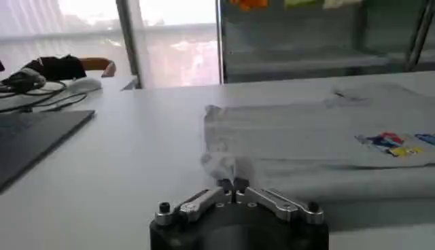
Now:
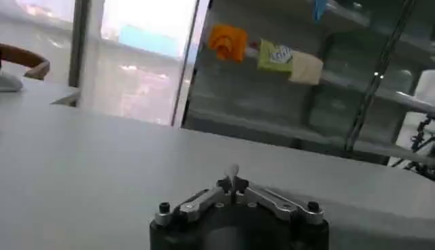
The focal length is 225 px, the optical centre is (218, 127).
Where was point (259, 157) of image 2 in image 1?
[281, 93]
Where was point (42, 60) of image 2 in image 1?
[109, 61]
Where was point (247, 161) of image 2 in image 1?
[268, 98]
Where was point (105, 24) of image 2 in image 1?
[143, 13]
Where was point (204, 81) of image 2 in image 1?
[240, 37]
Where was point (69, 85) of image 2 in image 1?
[131, 74]
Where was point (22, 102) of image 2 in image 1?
[103, 96]
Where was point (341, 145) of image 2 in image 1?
[403, 60]
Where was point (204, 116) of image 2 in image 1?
[244, 70]
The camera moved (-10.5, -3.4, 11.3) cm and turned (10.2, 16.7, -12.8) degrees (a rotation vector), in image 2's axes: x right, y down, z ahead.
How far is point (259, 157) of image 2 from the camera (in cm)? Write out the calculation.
In image 1: (281, 93)
Lens distortion: small
Without the rotation = (281, 93) rotated by (-10.2, -16.7, 12.8) degrees = (215, 141)
Disparity in x = 215 − 259 = -44 px
Pixels from centre = 215 − 218 = -3 px
Depth = (focal length × move right − pixels from centre × move ahead) ÷ disparity = (225 × (-10.5) − (-3) × 11.3) ÷ (-44) = (-2362.5 − (-33.9)) ÷ (-44) = -2328.6 ÷ (-44) = 52.9 cm
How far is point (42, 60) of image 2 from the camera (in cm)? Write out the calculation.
In image 1: (109, 61)
Lens distortion: small
Without the rotation = (109, 61) rotated by (-10.2, -16.7, 12.8) degrees = (38, 61)
Disparity in x = 38 − 42 = -4 px, too small to triangulate
Depth ≈ 127.3 cm
